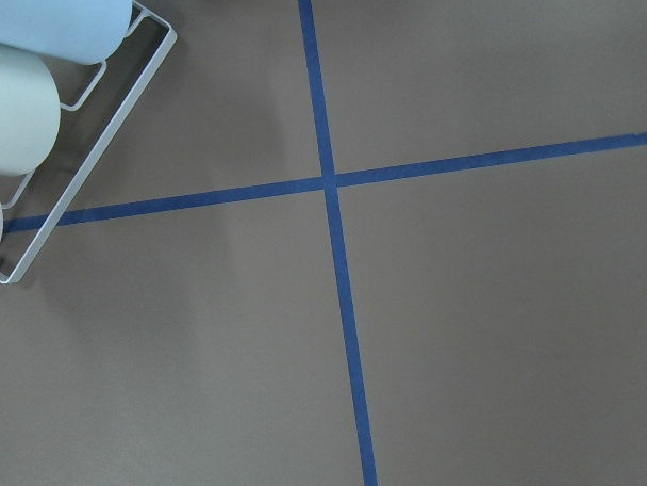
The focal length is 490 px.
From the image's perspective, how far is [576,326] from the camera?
0.371m

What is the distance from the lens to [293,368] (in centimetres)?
37.2

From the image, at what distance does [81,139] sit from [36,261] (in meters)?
0.099

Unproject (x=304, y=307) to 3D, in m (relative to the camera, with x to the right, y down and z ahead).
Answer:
(-0.014, 0.049, 0.373)

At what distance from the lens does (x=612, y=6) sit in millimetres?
373

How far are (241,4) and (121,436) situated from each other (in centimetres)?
33.8

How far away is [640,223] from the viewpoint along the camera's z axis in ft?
1.218

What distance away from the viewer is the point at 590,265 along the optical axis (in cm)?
37.1

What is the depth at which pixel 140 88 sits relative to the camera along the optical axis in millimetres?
374

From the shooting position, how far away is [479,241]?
0.372 m

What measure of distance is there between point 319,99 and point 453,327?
7.84 inches

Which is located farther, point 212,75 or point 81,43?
point 212,75

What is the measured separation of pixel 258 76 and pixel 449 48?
14.6 cm

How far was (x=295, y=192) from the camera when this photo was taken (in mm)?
374

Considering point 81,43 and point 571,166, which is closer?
point 81,43

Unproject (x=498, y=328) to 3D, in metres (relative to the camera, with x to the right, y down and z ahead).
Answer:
(0.131, 0.064, 0.371)

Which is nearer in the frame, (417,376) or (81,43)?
(81,43)

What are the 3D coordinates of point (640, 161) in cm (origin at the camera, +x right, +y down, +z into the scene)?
(23.8, -6.1, 37.2)

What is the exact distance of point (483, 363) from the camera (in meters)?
0.371

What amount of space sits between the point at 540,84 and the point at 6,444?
1.598 feet

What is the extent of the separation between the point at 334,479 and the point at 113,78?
0.344m
